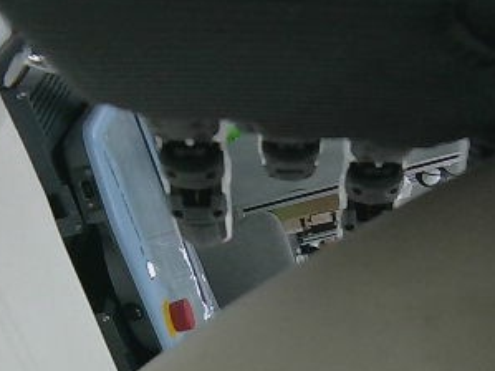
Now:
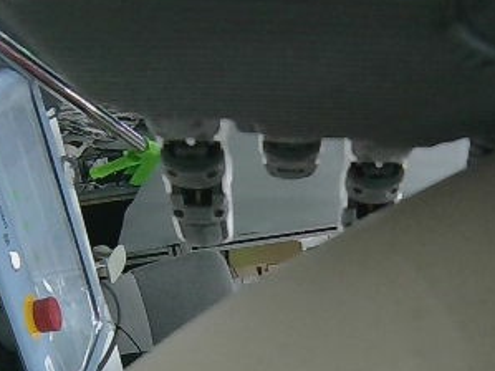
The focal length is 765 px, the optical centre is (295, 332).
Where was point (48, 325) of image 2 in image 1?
[185, 324]
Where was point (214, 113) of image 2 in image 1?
on the gripper
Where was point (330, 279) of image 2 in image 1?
moved
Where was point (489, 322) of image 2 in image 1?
moved
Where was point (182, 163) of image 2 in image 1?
on the gripper
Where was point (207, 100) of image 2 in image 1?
on the gripper
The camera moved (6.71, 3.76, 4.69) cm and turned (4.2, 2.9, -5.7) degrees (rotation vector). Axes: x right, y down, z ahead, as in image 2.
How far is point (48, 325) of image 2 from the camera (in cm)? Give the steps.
Same point in image 1: (185, 324)
Lens distortion: small
Without the rotation = (185, 324) rotated by (-4.2, -2.9, 5.7) degrees = (144, 367)
Shift in x = 144 - 48 = 96 px
Pixels from centre = 144 - 295 = -151 px
Depth = (focal length * move right - pixels from centre * move ahead) / shift = (765 * 6.71 - (-151) * 4.69) / 96 = (5133.15 - (-708.19)) / 96 = 5841.34 / 96 = 60.8 cm
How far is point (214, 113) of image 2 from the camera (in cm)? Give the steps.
Same point in image 1: it moves with the camera, so can't triangulate
Depth: about 9.2 cm
